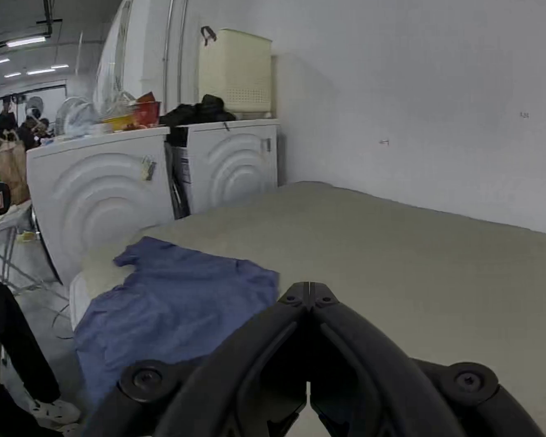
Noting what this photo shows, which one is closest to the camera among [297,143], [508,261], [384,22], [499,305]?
[499,305]

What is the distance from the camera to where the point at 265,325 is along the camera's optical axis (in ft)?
0.26

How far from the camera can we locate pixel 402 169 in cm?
94.2

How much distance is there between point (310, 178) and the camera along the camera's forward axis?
134.1cm

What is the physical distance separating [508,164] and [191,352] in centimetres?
117.6

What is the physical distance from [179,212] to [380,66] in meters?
1.14

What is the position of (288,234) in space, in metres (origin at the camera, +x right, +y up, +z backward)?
(0.047, -0.052, -0.729)

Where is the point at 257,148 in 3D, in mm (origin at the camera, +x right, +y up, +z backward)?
(-88, 361, -1175)

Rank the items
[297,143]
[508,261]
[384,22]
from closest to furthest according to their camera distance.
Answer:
[508,261], [384,22], [297,143]

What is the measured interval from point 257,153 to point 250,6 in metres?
1.16

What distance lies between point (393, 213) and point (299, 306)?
87.8 centimetres

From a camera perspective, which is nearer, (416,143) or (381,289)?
(381,289)

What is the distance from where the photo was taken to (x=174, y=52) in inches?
54.24

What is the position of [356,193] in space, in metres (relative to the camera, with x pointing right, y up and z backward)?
(0.405, 0.117, -1.079)

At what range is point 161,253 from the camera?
2.029ft

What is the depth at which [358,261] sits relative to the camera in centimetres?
57.0

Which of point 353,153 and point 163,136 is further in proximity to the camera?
point 353,153

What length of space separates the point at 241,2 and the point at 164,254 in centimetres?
180.6

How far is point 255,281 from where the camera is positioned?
0.50 meters

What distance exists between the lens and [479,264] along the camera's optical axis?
460 mm

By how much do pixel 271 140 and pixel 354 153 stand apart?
459 mm

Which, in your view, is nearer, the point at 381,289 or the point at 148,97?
the point at 381,289

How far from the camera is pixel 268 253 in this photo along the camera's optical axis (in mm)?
635
